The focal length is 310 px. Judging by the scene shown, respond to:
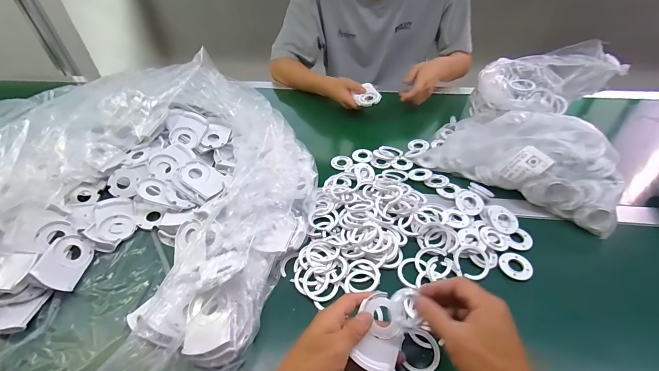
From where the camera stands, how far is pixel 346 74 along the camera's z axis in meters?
0.980

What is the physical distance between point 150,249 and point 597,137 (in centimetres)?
77.0

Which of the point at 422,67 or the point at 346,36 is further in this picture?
the point at 346,36

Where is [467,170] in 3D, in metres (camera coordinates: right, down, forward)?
(0.266, -0.029, 0.609)

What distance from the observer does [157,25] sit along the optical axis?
1.848 meters

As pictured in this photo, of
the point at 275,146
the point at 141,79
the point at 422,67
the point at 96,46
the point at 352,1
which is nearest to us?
the point at 275,146

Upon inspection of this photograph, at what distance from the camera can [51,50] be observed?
0.947 metres

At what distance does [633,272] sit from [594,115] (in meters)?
2.064

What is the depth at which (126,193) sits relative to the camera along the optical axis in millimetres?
569

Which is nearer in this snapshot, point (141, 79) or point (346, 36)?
point (141, 79)

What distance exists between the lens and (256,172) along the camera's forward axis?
498 mm

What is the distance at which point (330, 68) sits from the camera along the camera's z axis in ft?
3.284

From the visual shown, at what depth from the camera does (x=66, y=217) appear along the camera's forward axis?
0.503 m

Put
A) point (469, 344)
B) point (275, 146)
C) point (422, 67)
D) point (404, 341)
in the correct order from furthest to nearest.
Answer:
1. point (422, 67)
2. point (275, 146)
3. point (404, 341)
4. point (469, 344)

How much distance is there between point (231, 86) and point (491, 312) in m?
0.625

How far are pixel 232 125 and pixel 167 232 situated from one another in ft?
0.810

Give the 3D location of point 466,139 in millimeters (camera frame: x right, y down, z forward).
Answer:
(268, -90, 616)

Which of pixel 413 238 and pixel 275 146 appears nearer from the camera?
pixel 413 238

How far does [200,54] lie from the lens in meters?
0.659

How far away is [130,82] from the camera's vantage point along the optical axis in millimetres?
647

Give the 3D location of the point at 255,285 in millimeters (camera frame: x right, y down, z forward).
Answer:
(-99, 134, 417)

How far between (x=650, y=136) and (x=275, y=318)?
2.351 m

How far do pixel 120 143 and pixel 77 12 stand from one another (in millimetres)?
1295
